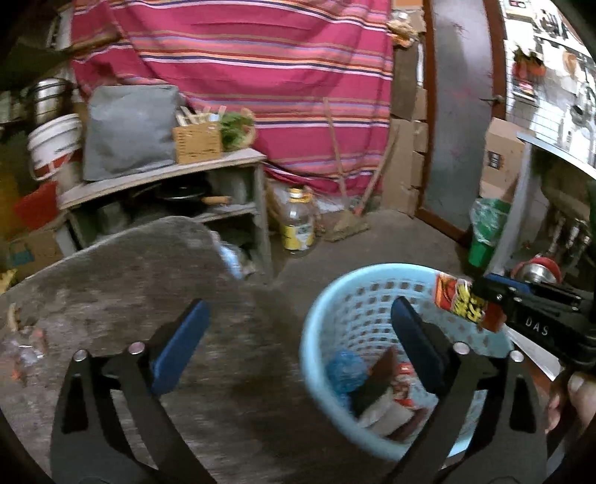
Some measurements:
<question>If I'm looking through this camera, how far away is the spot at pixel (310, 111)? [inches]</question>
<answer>43.6 inches.</answer>
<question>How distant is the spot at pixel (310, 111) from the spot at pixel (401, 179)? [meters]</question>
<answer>0.819 meters.</answer>
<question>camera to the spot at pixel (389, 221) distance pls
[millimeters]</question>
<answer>1480 millimeters.</answer>
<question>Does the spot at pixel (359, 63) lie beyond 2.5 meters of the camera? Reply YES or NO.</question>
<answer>NO.</answer>
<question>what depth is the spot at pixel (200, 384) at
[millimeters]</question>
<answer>155 millimeters.</answer>
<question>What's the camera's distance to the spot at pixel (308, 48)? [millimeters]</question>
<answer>901 millimeters.</answer>
